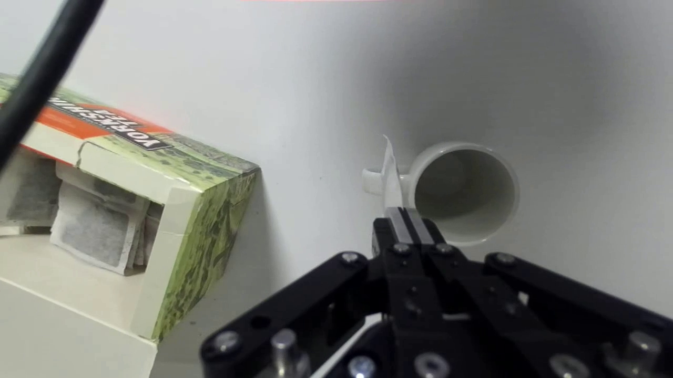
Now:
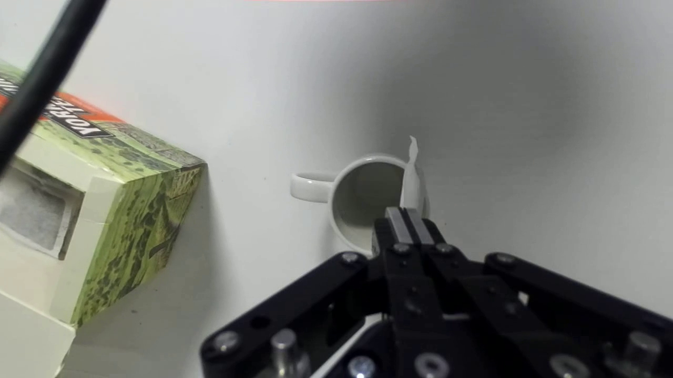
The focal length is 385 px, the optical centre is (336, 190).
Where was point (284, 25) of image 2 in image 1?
[334, 21]
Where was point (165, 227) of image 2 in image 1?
[227, 234]
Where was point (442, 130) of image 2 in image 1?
[502, 114]
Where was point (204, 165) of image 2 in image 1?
[258, 169]
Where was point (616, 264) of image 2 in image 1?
out of view
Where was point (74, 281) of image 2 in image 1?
[155, 295]
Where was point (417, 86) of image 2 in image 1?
[474, 72]
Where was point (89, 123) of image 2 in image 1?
[147, 135]
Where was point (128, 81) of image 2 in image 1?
[177, 91]
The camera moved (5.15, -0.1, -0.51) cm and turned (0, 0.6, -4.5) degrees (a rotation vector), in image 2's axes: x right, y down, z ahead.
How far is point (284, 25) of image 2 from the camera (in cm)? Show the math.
Same point in image 1: (334, 21)
Lens distortion: small
Corrected for the turn = (334, 21) rotated by (0, -0.6, 4.5) degrees = (343, 21)
Disparity in x = 343 - 284 = 59 px
Pixels from centre = 343 - 336 = 7 px
Depth = (focal length * move right - pixels from centre * move ahead) / disparity = (385 * 5.15 - 7 * (-0.51)) / 59 = (1982.75 - (-3.57)) / 59 = 1986.32 / 59 = 33.7 cm
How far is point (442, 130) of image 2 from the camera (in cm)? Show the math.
Same point in image 1: (502, 114)
Lens distortion: small
Corrected for the turn = (502, 114) rotated by (0, -0.6, 4.5) degrees = (503, 127)
Disparity in x = 503 - 442 = 61 px
Pixels from centre = 503 - 336 = 167 px
Depth = (focal length * move right - pixels from centre * move ahead) / disparity = (385 * 5.15 - 167 * (-0.51)) / 61 = (1982.75 - (-85.17)) / 61 = 2067.92 / 61 = 33.9 cm
